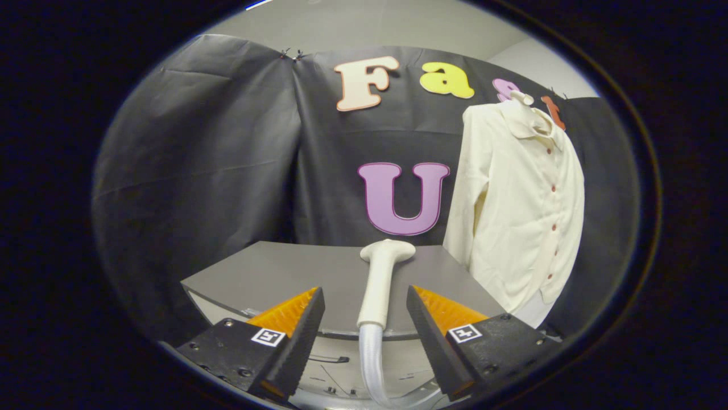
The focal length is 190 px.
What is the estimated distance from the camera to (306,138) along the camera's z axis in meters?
0.593

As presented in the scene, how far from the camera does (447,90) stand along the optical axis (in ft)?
1.733

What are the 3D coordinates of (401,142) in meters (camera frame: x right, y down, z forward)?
(0.116, -0.277, 0.595)

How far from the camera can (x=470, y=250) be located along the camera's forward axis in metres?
0.305

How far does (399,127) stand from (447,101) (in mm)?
245

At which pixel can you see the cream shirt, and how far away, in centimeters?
(523,210), 26.8 centimeters

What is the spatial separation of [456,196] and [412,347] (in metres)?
0.321

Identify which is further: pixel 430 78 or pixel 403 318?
pixel 430 78

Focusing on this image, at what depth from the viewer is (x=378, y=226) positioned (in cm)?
67.8

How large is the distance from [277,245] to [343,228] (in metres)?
0.284

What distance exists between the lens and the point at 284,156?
1.747 ft

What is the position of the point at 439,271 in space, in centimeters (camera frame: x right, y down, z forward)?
(13.0, 12.2, 30.6)

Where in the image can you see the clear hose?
(370,359)

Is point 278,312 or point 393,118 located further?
point 393,118

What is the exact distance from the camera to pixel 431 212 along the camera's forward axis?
2.090 ft

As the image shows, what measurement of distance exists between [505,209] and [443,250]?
7.21 inches

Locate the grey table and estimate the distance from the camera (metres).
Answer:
(273, 273), 0.298 metres

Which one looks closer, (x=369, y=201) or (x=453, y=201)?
(x=453, y=201)

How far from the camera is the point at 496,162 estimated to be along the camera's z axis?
0.892 feet

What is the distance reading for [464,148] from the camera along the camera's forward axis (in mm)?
316
